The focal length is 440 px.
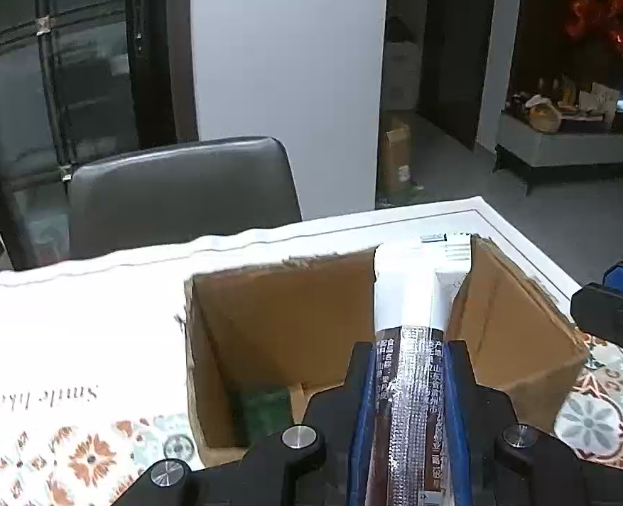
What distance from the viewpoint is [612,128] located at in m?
2.090

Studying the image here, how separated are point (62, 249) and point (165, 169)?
116.5 cm

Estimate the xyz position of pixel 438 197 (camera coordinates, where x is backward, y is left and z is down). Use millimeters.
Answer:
(-2205, -660, -292)

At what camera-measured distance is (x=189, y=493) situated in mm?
75

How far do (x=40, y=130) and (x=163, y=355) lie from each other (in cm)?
121.9

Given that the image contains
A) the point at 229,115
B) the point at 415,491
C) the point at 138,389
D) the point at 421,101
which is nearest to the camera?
the point at 415,491

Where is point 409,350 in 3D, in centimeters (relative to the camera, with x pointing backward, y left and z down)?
(-11.3, -2.6, 2.6)

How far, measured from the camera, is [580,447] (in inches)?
12.06

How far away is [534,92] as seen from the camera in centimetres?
218.5

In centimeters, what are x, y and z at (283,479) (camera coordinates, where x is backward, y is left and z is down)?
(-7.3, 0.7, 4.1)

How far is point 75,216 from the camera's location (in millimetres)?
607

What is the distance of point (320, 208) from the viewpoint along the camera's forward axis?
1530mm

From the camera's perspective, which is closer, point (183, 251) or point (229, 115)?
point (183, 251)

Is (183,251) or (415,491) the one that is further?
(183,251)

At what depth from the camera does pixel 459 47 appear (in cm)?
268.7

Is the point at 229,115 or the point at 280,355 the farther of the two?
the point at 229,115

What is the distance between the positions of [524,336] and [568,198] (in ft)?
7.585

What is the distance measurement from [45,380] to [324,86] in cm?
114.0

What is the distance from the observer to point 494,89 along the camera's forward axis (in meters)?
2.359

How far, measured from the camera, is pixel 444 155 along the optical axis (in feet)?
8.765

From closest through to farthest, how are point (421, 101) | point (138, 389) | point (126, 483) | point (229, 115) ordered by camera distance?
point (126, 483), point (138, 389), point (229, 115), point (421, 101)

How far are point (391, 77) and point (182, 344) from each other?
330.0 centimetres
